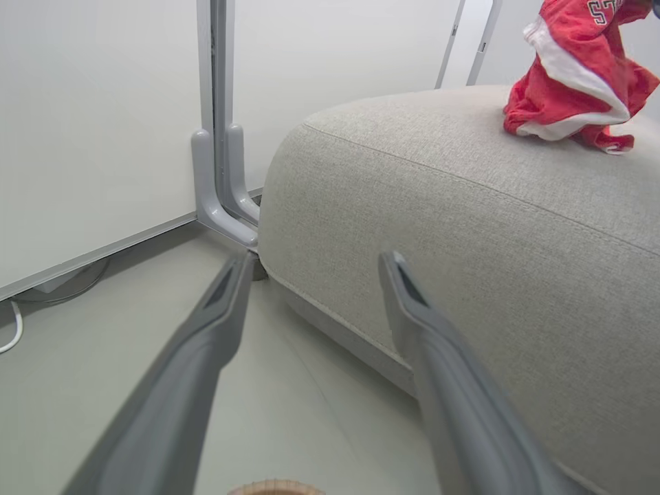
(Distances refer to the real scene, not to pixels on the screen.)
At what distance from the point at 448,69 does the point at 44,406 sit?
5.199 feet

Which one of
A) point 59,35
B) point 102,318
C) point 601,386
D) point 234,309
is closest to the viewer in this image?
point 234,309

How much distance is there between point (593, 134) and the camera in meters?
0.330

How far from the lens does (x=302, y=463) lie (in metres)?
0.405

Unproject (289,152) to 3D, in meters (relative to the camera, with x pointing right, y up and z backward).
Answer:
(-0.050, 0.117, -0.412)

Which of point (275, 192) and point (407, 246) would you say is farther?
point (275, 192)

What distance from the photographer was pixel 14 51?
1.139 feet

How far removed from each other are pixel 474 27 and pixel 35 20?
4.533ft

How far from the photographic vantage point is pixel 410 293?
0.277ft

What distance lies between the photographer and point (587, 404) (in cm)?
27.5

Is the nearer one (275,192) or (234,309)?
(234,309)

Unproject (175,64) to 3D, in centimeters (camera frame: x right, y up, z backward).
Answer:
(-24.3, 28.8, -50.9)

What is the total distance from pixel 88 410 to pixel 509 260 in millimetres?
512

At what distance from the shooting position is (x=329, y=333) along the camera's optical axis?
0.488m

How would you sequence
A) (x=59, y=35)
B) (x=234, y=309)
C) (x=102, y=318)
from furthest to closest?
(x=102, y=318) → (x=59, y=35) → (x=234, y=309)

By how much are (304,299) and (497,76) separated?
4.207 ft

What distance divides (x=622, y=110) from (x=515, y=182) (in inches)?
4.63

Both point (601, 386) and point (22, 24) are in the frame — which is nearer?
point (601, 386)

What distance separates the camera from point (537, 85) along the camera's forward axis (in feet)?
1.032

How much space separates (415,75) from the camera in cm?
119.5

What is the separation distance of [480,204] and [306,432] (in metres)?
0.351

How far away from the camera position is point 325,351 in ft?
1.773

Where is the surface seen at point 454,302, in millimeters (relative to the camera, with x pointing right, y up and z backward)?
(118, -52, -319)
